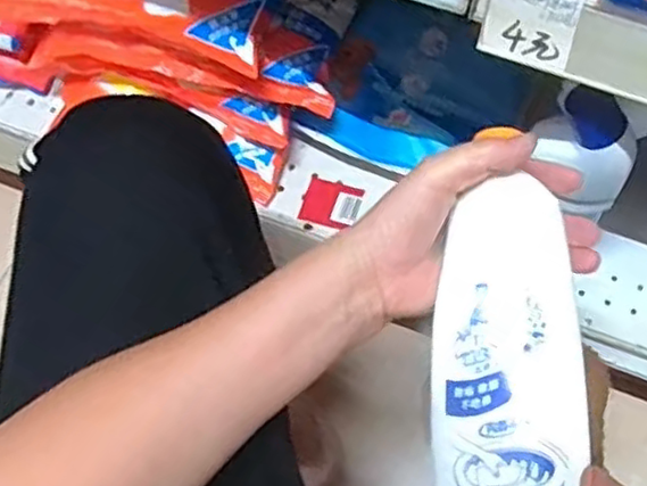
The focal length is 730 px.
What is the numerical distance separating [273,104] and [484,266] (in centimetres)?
36.2

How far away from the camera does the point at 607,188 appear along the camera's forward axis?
507 millimetres

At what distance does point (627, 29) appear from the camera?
0.382m

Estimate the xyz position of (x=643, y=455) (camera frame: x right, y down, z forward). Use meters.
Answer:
(0.354, 0.238, 0.770)

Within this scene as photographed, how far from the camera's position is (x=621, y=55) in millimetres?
393

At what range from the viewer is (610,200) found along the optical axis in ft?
1.686

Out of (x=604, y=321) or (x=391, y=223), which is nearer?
(x=391, y=223)

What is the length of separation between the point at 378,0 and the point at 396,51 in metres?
0.049

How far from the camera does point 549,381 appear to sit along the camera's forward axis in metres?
0.362

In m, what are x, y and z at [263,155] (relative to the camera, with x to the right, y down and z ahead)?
(-0.055, -0.084, 0.714)

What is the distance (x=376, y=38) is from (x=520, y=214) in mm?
355

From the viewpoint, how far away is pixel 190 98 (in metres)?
0.711

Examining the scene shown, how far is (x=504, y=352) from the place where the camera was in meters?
0.368

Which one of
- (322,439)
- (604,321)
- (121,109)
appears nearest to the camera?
(121,109)

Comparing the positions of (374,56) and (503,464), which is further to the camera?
(374,56)

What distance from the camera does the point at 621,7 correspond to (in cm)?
36.9

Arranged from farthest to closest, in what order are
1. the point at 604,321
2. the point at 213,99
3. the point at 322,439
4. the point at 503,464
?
the point at 322,439
the point at 213,99
the point at 604,321
the point at 503,464

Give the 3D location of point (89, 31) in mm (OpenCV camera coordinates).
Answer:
(-205, -190, 694)

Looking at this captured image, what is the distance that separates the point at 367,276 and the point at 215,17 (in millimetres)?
315

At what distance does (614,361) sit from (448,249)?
32.3 cm

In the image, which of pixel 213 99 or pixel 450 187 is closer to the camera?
pixel 450 187

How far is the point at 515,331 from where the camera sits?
368 mm

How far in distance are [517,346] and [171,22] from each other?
41.4 centimetres
